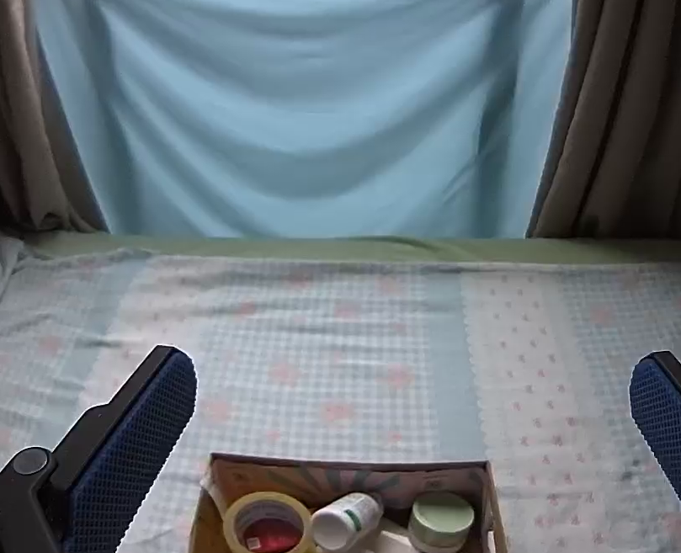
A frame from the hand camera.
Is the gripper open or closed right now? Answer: It is open.
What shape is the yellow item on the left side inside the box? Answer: It is ring-shaped, like a roll of tape.
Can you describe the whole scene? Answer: An open cardboard box holding a yellow roll, a white bottle, a green-lidded jar and a few other things sits on a patterned, partly checked bedspread. Behind it hangs a light blue cloth with brown curtains on either side. Two dark blue gripper fingers reach in from the left and right edges.
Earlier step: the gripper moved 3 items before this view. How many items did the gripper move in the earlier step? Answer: 3 items
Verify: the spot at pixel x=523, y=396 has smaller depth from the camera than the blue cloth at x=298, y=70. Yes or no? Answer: Yes.
